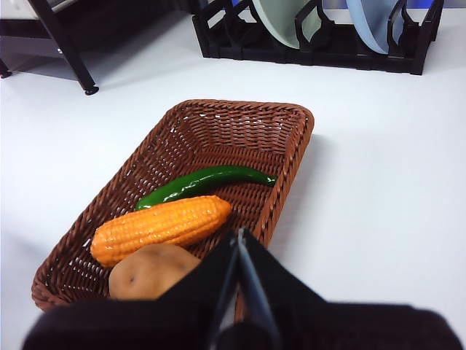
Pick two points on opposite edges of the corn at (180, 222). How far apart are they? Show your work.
True size ≈ 13.5 cm
Endpoints: (90, 247), (230, 209)
Size in the image = √((230 - 90)² + (247 - 209)²) = 145 px
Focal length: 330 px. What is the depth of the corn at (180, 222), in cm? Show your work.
Distance = focal length × true size / size in the image = 330 × 13.5 / 145 = 30.7 cm
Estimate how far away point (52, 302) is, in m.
0.260
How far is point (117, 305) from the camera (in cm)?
5.7
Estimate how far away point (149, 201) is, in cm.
34.8
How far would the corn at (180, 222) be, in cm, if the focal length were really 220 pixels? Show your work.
Distance = focal length × true size / size in the image = 220 × 13.5 / 145 = 20.5 cm
